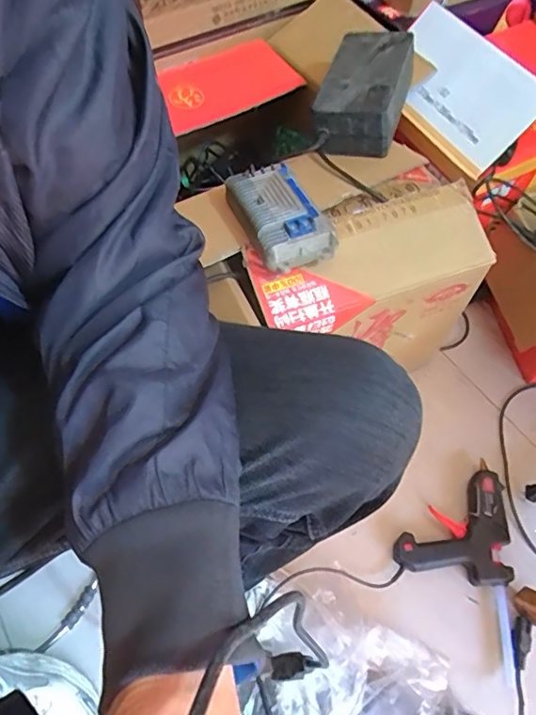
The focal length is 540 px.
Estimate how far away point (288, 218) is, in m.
0.64
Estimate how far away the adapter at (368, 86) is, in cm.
74.4
